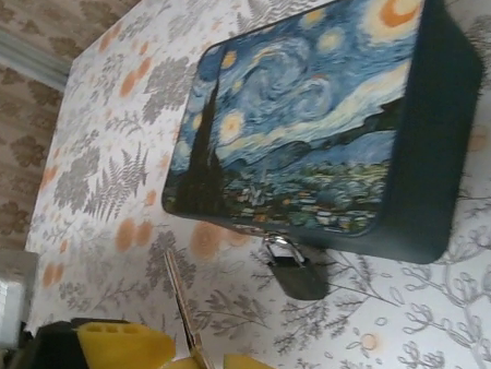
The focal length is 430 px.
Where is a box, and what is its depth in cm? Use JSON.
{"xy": [328, 116], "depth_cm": 21.1}
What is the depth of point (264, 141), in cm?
24.3
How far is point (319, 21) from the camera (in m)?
0.234
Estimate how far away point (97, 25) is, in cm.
76.0
